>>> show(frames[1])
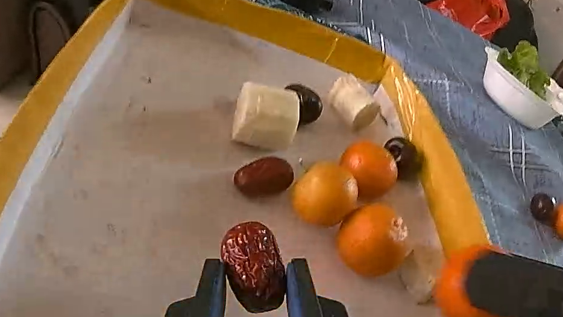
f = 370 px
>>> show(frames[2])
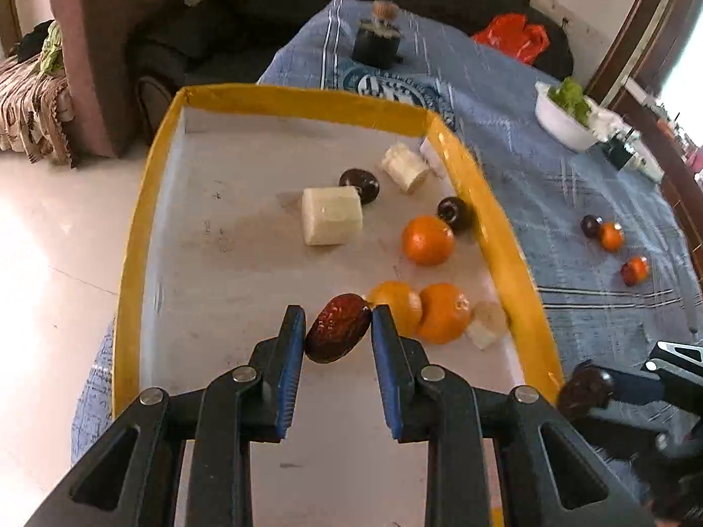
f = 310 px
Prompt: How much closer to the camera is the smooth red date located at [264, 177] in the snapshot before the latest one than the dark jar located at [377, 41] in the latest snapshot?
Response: 6.4 inches

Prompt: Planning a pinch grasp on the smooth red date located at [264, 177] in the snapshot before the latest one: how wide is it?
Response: 0.8 inches

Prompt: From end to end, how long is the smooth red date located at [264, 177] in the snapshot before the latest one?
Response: 1.3 inches

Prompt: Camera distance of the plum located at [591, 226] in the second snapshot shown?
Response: 11.0 inches

